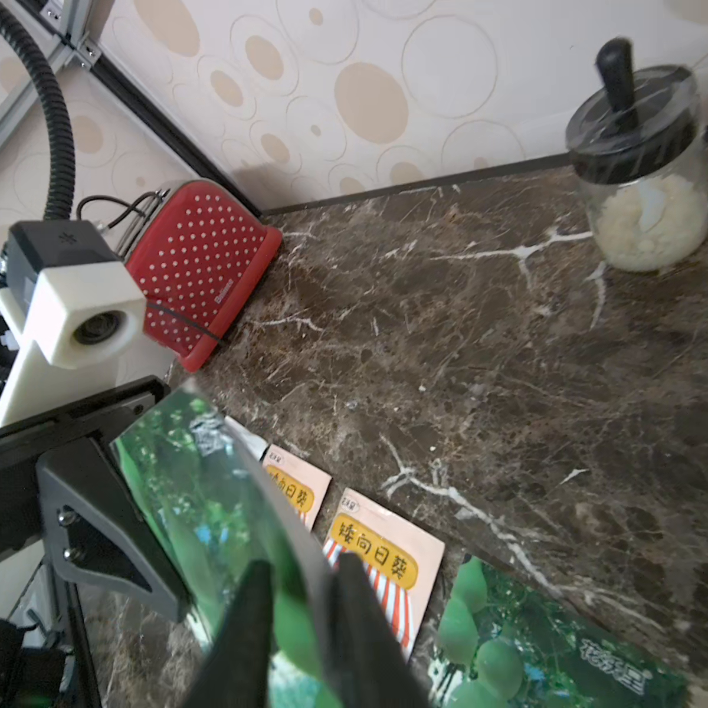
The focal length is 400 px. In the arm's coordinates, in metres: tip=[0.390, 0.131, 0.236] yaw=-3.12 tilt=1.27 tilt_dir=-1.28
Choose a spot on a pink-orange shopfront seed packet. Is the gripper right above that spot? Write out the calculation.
Pink-orange shopfront seed packet: at (400, 551)
Going straight down, the gripper lands at: (561, 657)
Gap right in the image ~ -0.089 m
Gap up in the image ~ 0.067 m
Image right, in the arm's axes = (cos(yaw), sin(yaw)) = (cos(-3.12), sin(-3.12)) = (-1.000, -0.022)
Image up, in the arm's axes = (-sin(yaw), cos(yaw)) = (0.022, -1.000)
Move = gap right * image right + gap up * image up = -0.089 * (-1.000, -0.022) + 0.067 * (0.022, -1.000) = (0.090, -0.065) m
Target = tip + move = (0.390, 0.131) + (0.090, -0.065) = (0.480, 0.066) m
Distance to move = sqrt(0.090**2 + (-0.065)**2) = 0.111 m
Lined up (within 0.02 m)? 0.111 >= 0.02, so no
